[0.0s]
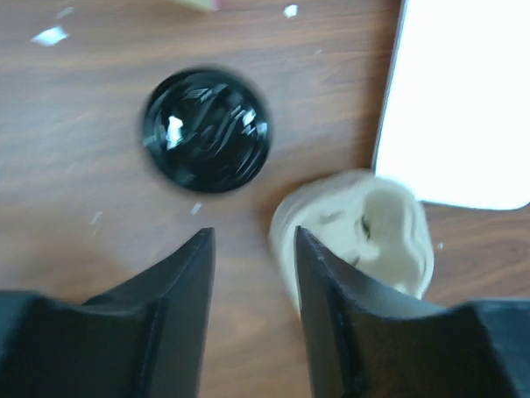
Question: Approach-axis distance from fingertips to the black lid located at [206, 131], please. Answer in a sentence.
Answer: The black lid located at [206, 131] lies ahead of the gripper tips, along the gripper axis, by 11.6 cm.

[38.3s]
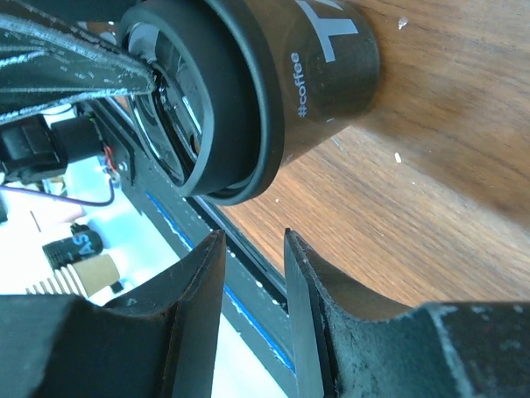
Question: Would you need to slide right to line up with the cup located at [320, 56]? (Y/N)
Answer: Y

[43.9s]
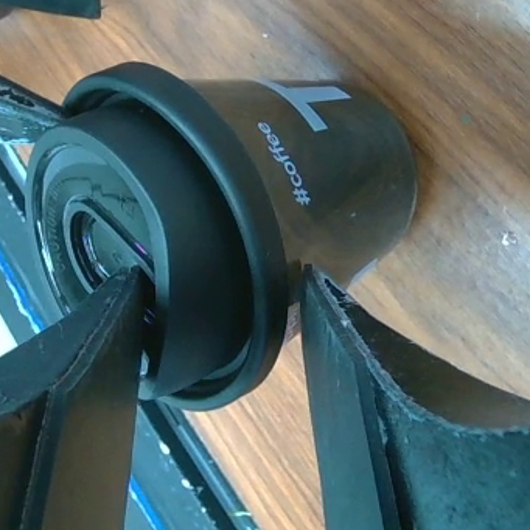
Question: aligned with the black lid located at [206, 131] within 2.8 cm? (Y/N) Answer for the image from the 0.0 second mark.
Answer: N

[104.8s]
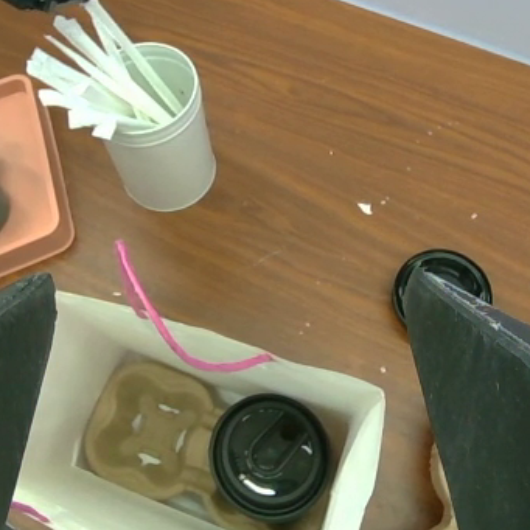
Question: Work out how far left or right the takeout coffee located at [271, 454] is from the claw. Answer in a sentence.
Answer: The side offset from the fingertips to the takeout coffee located at [271, 454] works out to 2.9 cm right.

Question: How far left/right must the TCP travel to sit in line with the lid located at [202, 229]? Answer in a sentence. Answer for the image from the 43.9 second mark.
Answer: Compared with the fingertips, the lid located at [202, 229] sits off to the side by 0.5 cm left.

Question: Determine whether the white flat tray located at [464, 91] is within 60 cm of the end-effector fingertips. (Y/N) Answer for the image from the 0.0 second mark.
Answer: Y

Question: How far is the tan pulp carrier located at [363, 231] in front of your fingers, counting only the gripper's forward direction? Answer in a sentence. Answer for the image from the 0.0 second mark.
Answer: The gripper's remaining advance to be level with the tan pulp carrier located at [363, 231] is 7.4 cm.

